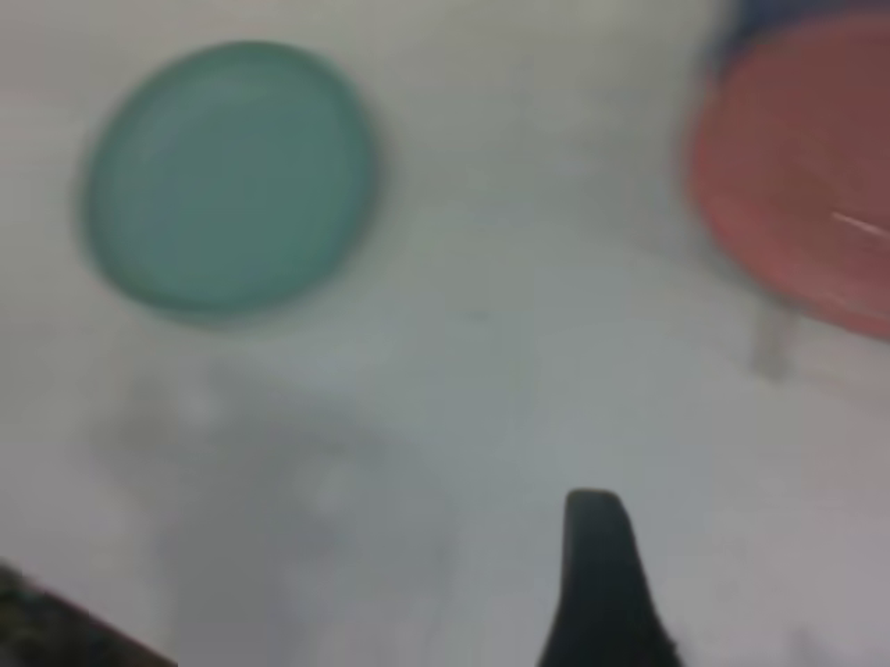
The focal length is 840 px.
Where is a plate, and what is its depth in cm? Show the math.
Position in the image: (230, 173)
Edges: (86, 178), (376, 178)
Size in the image = 376 - 86 = 290 px
True size ≈ 20.4 cm
Depth = focal length * true size / size in the image = 840 * 20.4 / 290 = 59.1 cm
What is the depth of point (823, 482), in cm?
41.5
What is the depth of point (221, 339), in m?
0.523
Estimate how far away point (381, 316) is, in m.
0.504
